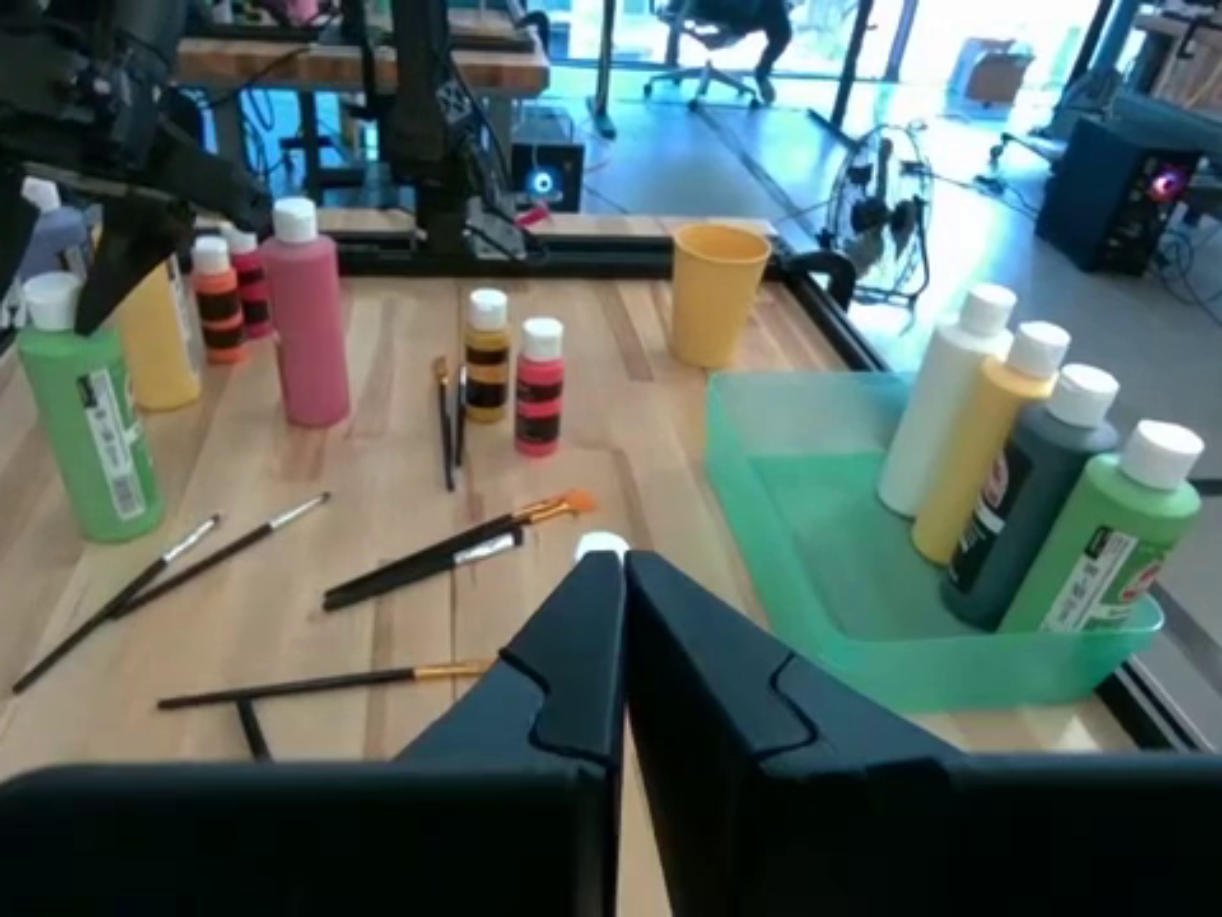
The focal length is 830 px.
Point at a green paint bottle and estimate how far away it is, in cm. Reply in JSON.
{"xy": [72, 365], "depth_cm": 43.1}
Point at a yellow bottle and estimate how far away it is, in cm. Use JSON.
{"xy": [1011, 380], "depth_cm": 46.1}
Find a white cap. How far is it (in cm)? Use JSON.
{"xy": [1085, 385], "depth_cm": 41.3}
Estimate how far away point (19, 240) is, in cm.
44.2
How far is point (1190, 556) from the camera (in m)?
1.843
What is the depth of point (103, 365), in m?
0.442
